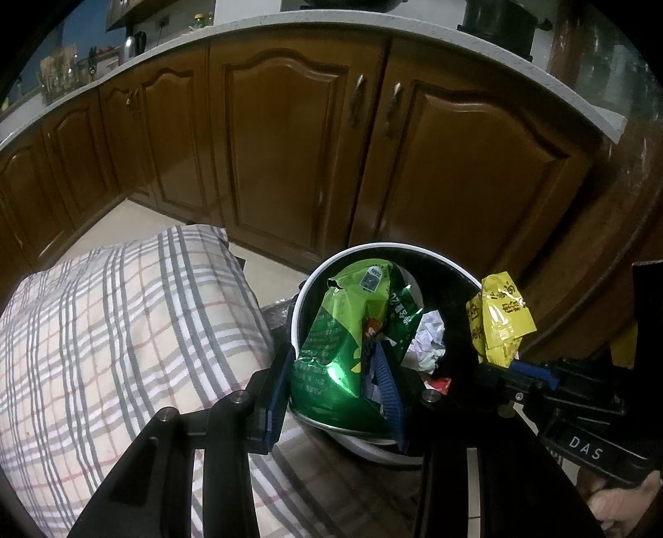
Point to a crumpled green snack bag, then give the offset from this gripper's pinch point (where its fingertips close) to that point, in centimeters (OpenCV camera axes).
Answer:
[348, 331], offset (0.6, -1.2, -2.4)

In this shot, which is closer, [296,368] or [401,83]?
[296,368]

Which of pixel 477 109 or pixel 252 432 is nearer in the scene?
pixel 252 432

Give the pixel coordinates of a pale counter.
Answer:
(248,29)

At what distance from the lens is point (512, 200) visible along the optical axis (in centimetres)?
34.4

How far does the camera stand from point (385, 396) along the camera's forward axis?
8.8 centimetres

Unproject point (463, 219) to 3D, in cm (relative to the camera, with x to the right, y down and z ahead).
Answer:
(23.4, -10.4, 42.1)

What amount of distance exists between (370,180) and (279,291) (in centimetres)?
45.7

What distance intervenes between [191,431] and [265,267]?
31.59 inches

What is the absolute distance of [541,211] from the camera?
12.53 inches

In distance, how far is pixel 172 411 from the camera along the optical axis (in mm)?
63

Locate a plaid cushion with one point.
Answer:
(103, 331)

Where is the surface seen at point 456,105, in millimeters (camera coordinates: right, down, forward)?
(191, -271, 306)

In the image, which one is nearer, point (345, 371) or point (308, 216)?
point (345, 371)

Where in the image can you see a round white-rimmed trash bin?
(373, 248)

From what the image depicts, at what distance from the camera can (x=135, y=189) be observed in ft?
2.931

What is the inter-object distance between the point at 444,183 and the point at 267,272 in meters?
0.612

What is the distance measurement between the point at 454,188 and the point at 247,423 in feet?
1.483

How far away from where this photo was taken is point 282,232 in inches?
28.60

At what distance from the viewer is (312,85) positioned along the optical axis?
398 mm

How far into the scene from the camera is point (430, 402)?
0.070 meters
